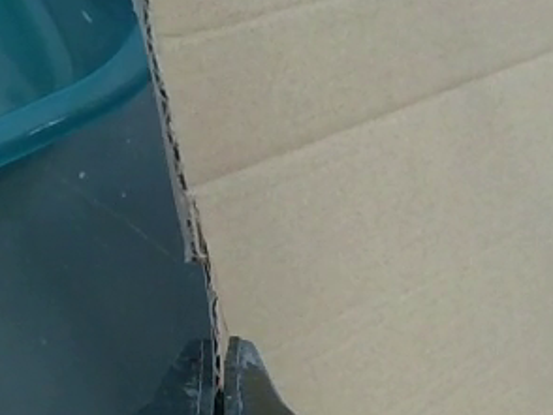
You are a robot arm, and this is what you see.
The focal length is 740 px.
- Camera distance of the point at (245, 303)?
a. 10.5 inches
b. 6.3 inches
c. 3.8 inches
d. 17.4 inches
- b.
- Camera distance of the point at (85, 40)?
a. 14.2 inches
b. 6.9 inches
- a.
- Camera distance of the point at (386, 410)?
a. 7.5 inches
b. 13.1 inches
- a.
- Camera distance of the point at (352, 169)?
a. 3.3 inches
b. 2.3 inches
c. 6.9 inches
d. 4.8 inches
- c.
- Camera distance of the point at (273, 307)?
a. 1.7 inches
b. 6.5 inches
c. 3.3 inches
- b.
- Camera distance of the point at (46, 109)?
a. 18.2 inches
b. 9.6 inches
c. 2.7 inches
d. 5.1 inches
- b.
